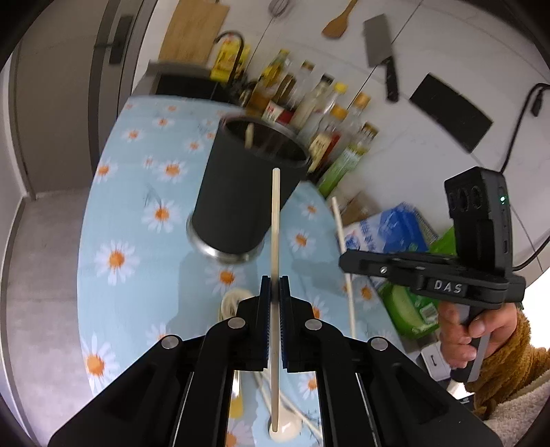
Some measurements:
### Please identify which of the bench @ (113, 303) and the point at (203, 261) is nearest the camera.
bench @ (113, 303)

### Looking at this photo, what's the depth of the black cup @ (241, 193)? (in m) Roughly is fine. Number only.
0.20

### Work out whether the point at (273, 163) or the point at (362, 86) is the more distant one.
point at (362, 86)

### is the point at (196, 280) further away than 0.41 m from cam
True or false?
False.

### Where along the depth axis is the point at (257, 155), counting from the camera? (in m) Roughly is fine. Number only.
0.17

### Depth reading at the point at (343, 219)? (in m) Roughly is fine. Number only.
0.44

### So how far away from us is the point at (188, 113) in this picture? (in m) Roughly is fine. Number only.
0.50

